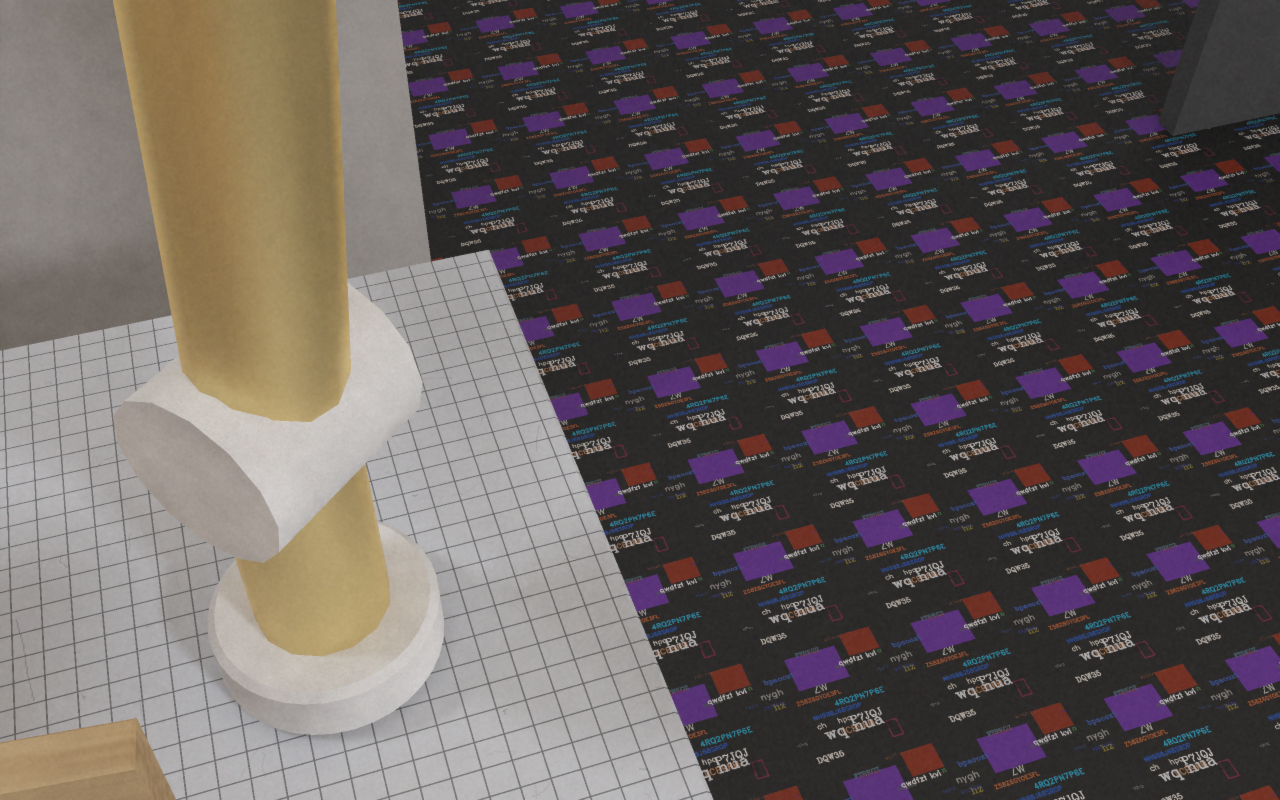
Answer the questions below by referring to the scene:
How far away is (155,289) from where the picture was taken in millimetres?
1253

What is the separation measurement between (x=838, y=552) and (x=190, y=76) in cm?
131.8

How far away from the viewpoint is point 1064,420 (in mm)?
1787

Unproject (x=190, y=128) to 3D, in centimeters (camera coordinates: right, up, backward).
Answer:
(-13.5, 8.2, -41.4)

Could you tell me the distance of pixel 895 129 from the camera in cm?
222.9

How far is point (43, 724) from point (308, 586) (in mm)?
165

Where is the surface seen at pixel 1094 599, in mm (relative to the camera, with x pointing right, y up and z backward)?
(525, -231, -1592)

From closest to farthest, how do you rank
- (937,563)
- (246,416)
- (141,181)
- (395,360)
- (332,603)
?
(246,416) → (395,360) → (332,603) → (141,181) → (937,563)

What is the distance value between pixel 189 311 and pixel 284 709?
9.04 inches

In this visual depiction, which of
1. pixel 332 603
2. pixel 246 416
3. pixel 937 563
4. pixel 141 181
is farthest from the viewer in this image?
pixel 937 563

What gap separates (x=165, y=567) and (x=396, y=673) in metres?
0.161

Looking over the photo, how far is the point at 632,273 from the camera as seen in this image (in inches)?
77.85

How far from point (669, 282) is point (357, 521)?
1393 millimetres

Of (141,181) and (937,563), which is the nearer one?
(141,181)

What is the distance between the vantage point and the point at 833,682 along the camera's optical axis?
1511 mm

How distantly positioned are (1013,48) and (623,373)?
1.049 m

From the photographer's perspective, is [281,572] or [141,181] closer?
[281,572]

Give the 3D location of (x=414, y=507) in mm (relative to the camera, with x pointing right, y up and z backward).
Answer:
(-123, -58, -749)

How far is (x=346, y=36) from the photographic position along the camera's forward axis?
3.741ft

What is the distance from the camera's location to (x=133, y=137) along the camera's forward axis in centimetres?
114.1

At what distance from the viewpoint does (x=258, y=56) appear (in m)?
0.398

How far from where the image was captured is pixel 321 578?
60.3 cm
